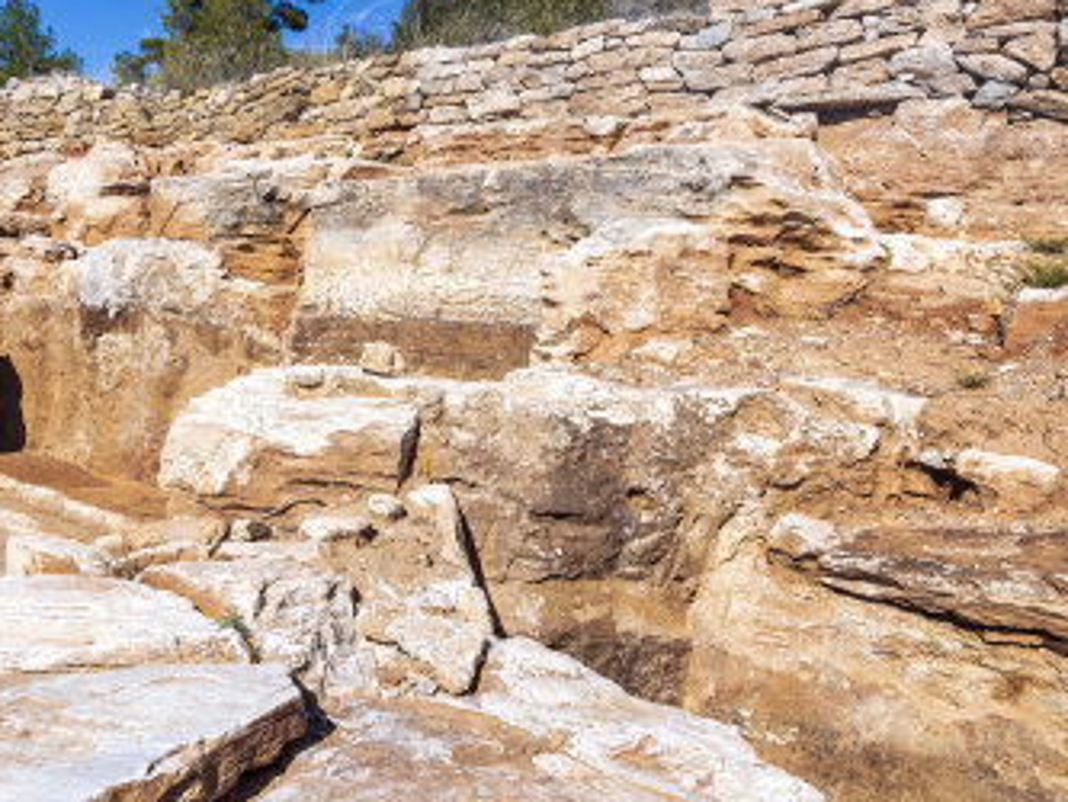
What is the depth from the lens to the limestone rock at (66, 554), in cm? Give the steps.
Opposite edges: (4, 556), (113, 558)
True size across the view ≈ 32.6 cm
Apparent size = √((113 - 4)² + (558 - 556)²) = 109 px
Focal length ≈ 930 px
Distance = focal length · true size / apparent size = 930 · 32.6 / 109 = 278.1 cm
